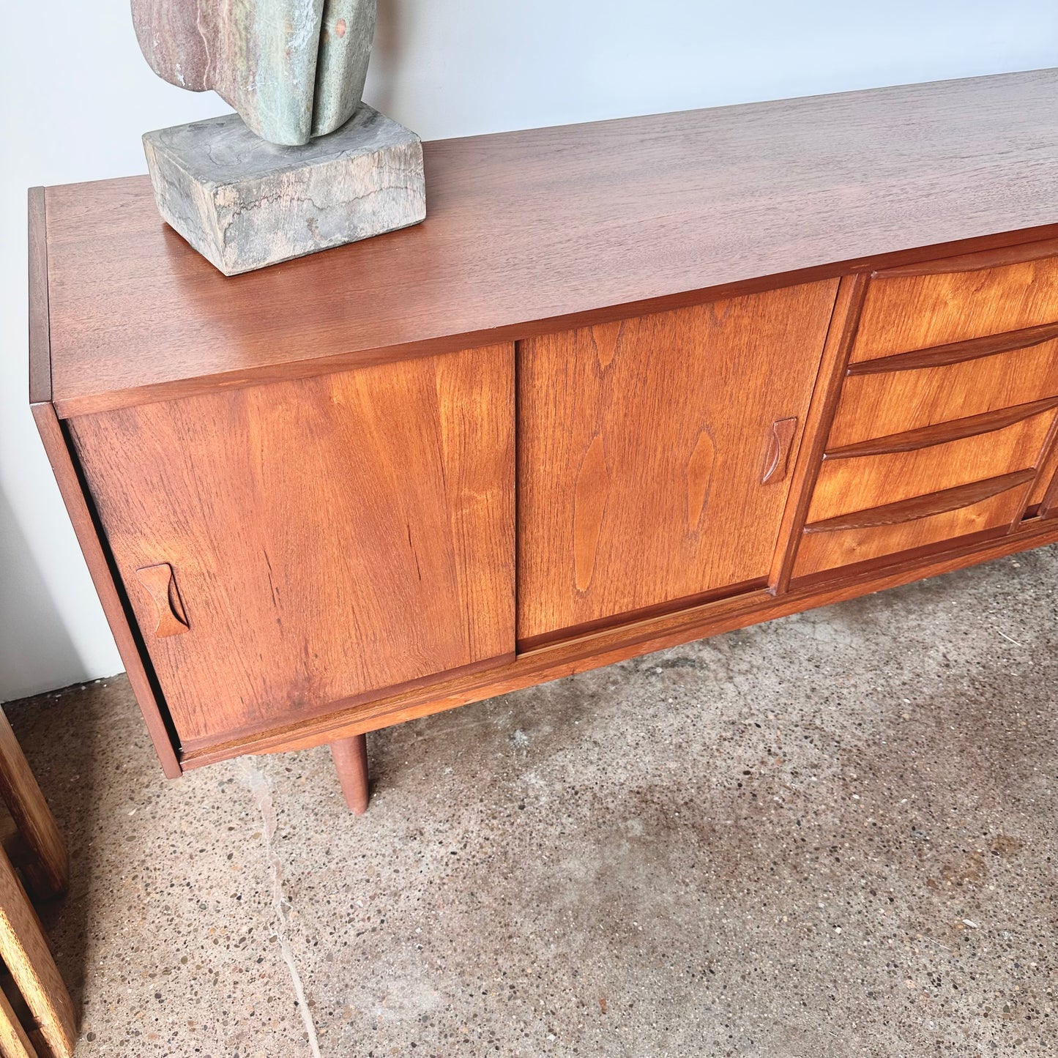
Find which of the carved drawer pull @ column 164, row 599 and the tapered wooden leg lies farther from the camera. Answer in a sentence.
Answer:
The more distant is the tapered wooden leg.
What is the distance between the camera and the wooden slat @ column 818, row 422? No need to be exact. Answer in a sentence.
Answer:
It's about 2.0 m away.
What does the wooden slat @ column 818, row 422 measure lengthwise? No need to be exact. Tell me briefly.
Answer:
Maybe 0.4 m.
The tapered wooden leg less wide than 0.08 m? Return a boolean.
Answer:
True
